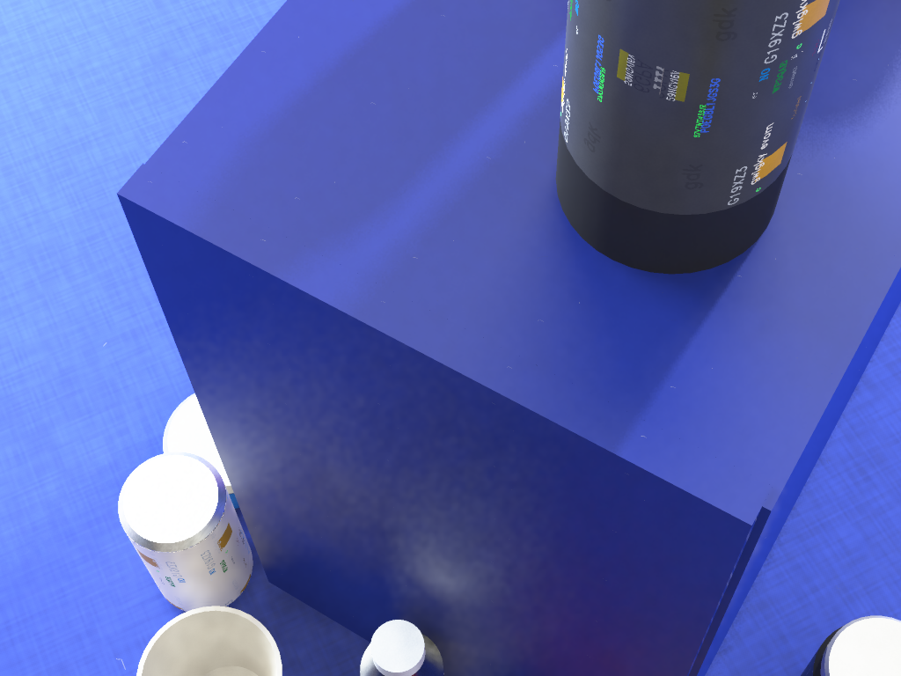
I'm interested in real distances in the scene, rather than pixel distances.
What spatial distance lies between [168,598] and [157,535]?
105mm

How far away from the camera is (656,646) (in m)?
0.638

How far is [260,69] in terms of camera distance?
1.954 ft

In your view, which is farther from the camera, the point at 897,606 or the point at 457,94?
the point at 897,606

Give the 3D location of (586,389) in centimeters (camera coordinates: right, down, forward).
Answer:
(5.0, 1.9, 51.7)

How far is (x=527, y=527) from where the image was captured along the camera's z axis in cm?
60.9

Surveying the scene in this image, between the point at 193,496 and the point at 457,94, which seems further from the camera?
the point at 193,496

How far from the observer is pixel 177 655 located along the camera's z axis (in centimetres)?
88.8

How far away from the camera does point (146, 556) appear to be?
865 mm

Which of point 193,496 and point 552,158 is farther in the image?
point 193,496

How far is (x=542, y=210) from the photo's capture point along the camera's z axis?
0.557m

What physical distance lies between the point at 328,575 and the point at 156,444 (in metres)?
0.217

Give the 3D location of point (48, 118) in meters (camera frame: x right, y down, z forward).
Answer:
(-0.330, -0.181, 1.160)

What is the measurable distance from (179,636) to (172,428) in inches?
6.33

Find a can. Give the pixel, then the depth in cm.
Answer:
[186, 531], 84.7 cm

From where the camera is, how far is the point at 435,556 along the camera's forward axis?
28.03 inches

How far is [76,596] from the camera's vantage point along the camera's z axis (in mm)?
956

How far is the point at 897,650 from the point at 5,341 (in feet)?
2.176
